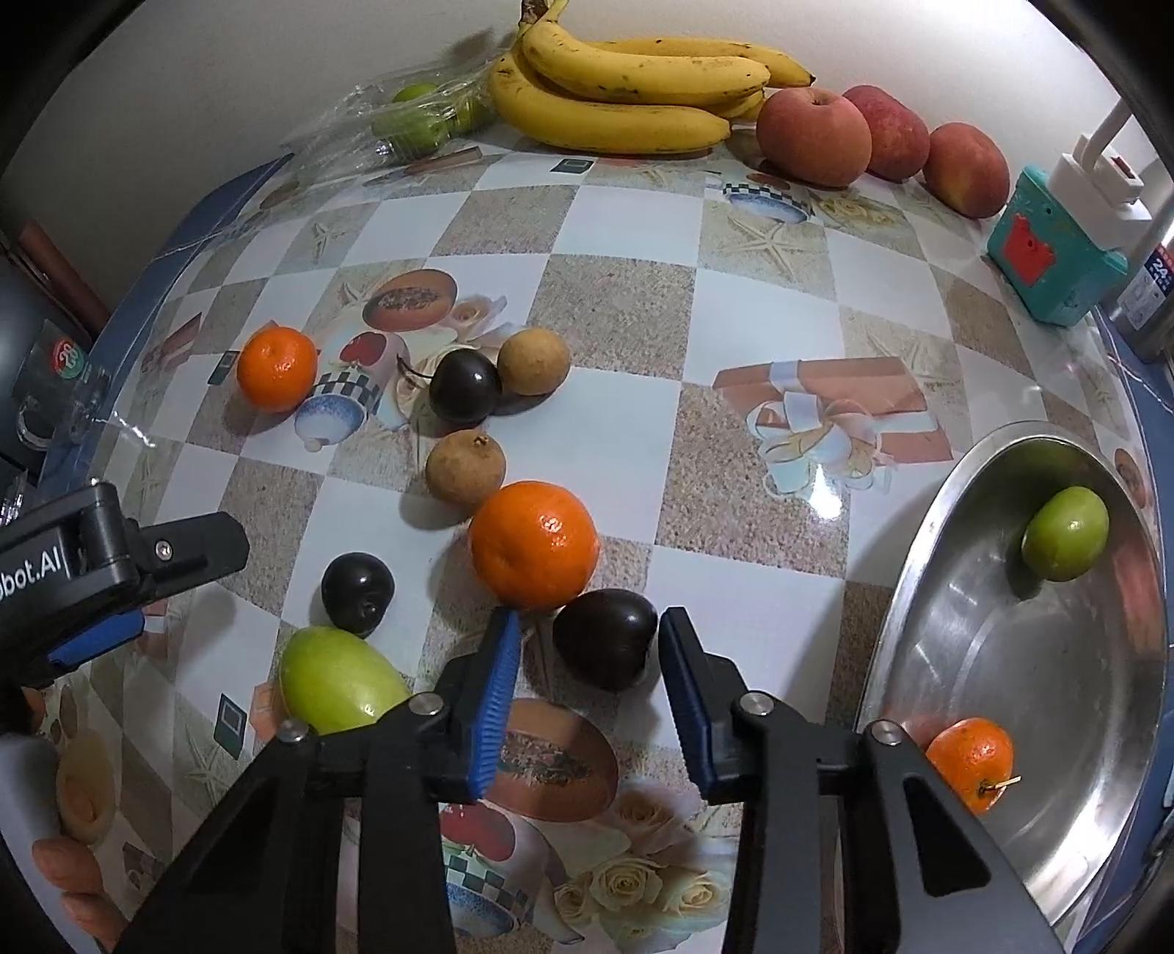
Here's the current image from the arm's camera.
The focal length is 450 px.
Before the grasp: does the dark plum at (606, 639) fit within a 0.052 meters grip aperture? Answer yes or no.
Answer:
Yes.
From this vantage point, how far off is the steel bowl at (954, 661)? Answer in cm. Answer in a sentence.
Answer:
The steel bowl at (954, 661) appears at a camera distance of 11.5 centimeters.
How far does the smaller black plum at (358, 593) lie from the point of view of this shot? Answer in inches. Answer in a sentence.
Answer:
In camera coordinates, the smaller black plum at (358, 593) has a depth of 5.0 inches.
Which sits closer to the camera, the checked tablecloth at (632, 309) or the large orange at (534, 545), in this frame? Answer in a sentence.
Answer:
Of the checked tablecloth at (632, 309) and the large orange at (534, 545), the lower depth value goes to the large orange.
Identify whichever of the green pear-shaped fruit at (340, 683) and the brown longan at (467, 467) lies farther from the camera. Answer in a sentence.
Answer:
Looking at the green pear-shaped fruit at (340, 683) and the brown longan at (467, 467), the one further back is the brown longan.
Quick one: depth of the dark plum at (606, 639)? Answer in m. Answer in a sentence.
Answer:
The distance between the lens and the dark plum at (606, 639) is 0.114 meters.
